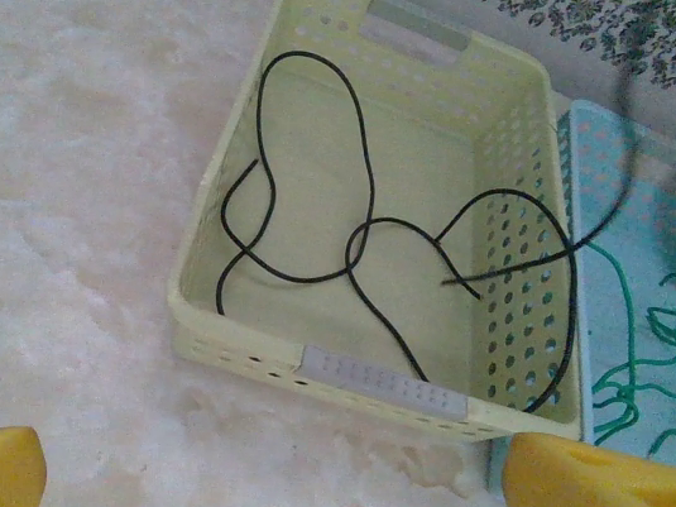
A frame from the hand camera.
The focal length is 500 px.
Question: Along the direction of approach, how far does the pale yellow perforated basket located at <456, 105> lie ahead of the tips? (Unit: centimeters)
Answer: 35.9 centimeters

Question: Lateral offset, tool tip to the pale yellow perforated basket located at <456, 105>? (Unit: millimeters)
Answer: 151 millimeters to the right

